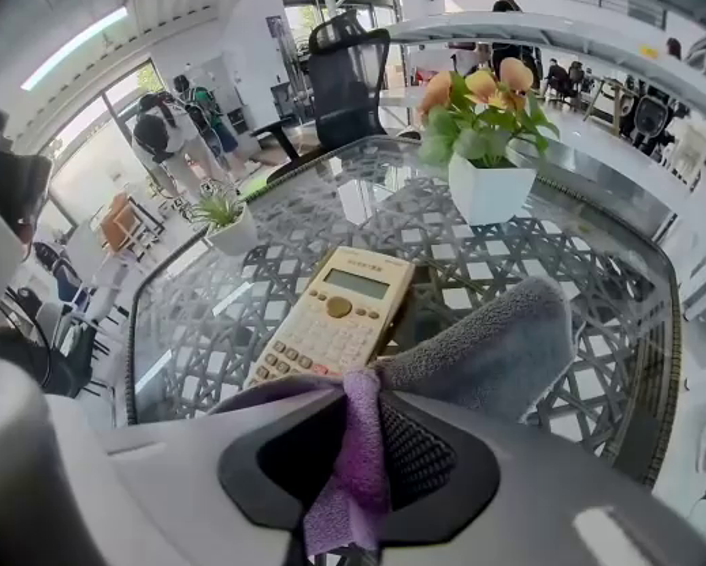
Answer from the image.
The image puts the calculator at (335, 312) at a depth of 14.6cm.
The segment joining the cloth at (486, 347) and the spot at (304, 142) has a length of 304.6cm.
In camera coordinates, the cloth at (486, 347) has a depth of 9.8cm.
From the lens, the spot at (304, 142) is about 238.1cm away.
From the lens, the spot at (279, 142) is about 100.0cm away.
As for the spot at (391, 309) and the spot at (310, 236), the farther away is the spot at (310, 236).
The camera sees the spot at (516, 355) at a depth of 9.5cm.
